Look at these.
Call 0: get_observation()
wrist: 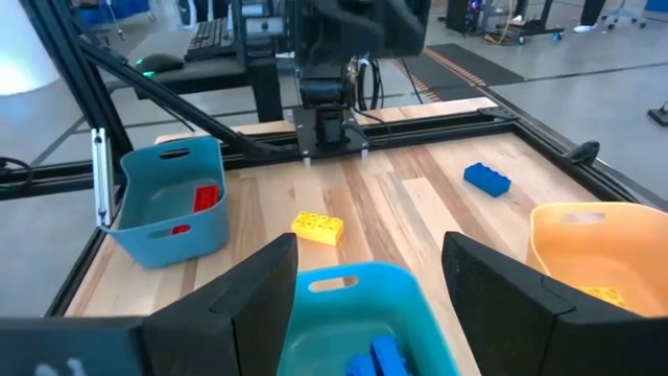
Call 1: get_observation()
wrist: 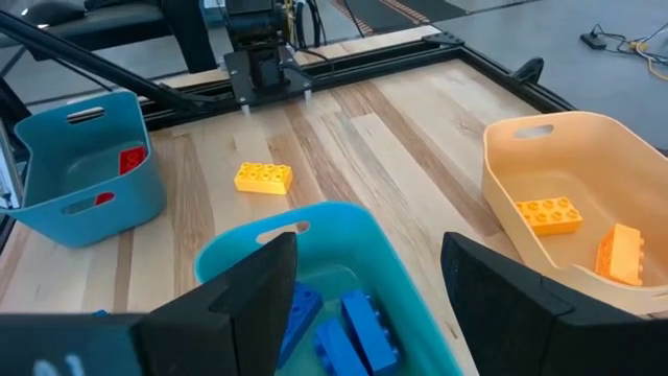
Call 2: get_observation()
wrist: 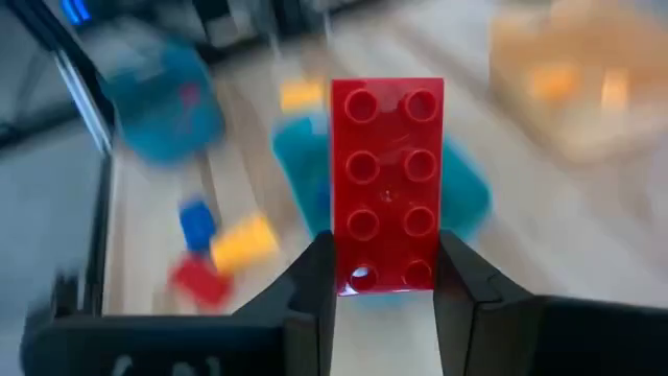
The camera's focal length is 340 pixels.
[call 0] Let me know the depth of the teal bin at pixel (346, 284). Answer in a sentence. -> I'd estimate 0.34 m.
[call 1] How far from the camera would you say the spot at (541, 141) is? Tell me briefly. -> Maybe 0.38 m.
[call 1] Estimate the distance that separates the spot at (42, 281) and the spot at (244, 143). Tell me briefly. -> About 0.28 m.
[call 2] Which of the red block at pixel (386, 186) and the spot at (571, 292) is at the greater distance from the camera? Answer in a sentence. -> The spot at (571, 292) is more distant.
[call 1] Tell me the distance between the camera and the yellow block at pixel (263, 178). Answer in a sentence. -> Its depth is about 0.41 m.
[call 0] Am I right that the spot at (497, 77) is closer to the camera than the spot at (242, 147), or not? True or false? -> false
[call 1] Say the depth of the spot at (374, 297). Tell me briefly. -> Around 0.29 m.
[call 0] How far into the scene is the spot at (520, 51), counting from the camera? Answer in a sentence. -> It's about 4.09 m away.
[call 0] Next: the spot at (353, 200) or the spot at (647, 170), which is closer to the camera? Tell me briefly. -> Should be the spot at (353, 200).
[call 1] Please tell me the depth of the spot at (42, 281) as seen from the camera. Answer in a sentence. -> I'd say 0.34 m.
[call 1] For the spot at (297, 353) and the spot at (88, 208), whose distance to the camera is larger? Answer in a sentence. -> The spot at (88, 208) is further.
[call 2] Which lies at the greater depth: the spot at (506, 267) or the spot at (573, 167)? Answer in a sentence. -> The spot at (573, 167), it's more distant.
